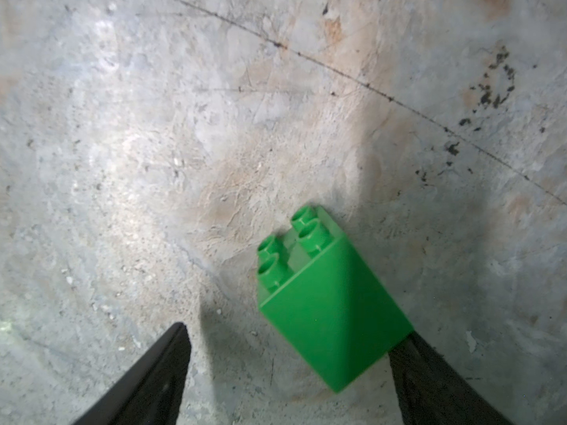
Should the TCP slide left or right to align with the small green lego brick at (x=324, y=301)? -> My answer: right.
